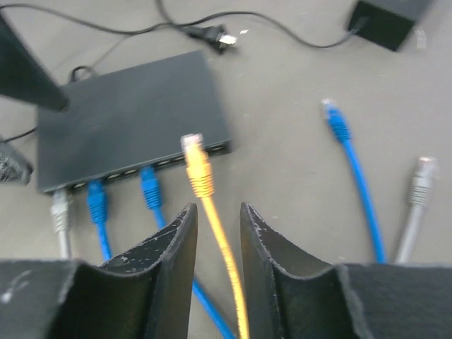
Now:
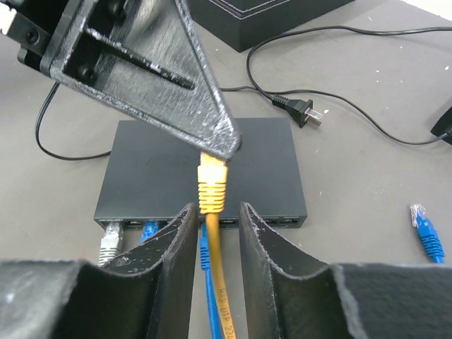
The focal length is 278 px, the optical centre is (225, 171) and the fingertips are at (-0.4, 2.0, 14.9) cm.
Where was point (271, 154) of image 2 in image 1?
[190, 90]
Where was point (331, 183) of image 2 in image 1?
[255, 104]
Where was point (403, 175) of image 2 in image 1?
[320, 79]
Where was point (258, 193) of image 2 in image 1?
[184, 130]
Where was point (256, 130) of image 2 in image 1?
[176, 68]
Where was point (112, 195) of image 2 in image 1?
[50, 166]
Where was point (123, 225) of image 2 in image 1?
[68, 190]
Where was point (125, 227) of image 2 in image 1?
[71, 190]
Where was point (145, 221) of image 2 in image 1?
[89, 180]
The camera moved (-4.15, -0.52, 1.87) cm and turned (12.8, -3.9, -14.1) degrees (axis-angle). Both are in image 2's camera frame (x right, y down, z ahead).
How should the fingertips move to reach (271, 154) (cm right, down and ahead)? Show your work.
In image 1: (190, 90)
Lens distortion: small
Corrected for the turn = (190, 90) rotated by (-12.8, 3.9, 14.1) degrees = (222, 150)
Shift in x = 222 - 271 = -49 px
Pixels from centre = 222 - 225 = -3 px
Depth = (focal length · move right - pixels from centre · move ahead) / shift = (278 · (-4.15) - (-3) · 1.87) / (-49) = (-1153.7 - (-5.61)) / (-49) = -1148.09 / (-49) = 23.4 cm
Right of the camera = (x - centre x) · depth / focal length = (271 - 225) · 23.4 / 278 = 3.9 cm
Down from the camera = (y - centre y) · depth / focal length = (154 - 171) · 23.4 / 278 = -1.4 cm
Offset = (right, down, depth) - fingertips = (3.9, -1.4, 23.4) - (-0.4, 2.0, 14.9) = (4.3, -3.4, 8.5) cm
Would closing now pinch that exact spot? no
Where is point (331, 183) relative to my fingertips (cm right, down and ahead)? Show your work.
In image 1: (255, 104)
Lens distortion: small
Corrected for the turn = (255, 104) rotated by (-12.8, 3.9, 14.1) degrees = (281, 178)
Shift in x = 281 - 331 = -50 px
Pixels from centre = 281 - 225 = 56 px
Depth = (focal length · move right - pixels from centre · move ahead) / shift = (278 · (-4.15) - 56 · 1.87) / (-50) = (-1153.7 - 104.72) / (-50) = -1258.42 / (-50) = 25.2 cm
Right of the camera = (x - centre x) · depth / focal length = (331 - 225) · 25.2 / 278 = 9.6 cm
Down from the camera = (y - centre y) · depth / focal length = (183 - 171) · 25.2 / 278 = 1.1 cm
Offset = (right, down, depth) - fingertips = (9.6, 1.1, 25.2) - (-0.4, 2.0, 14.9) = (10.0, -0.9, 10.3) cm
Would closing now pinch that exact spot? no
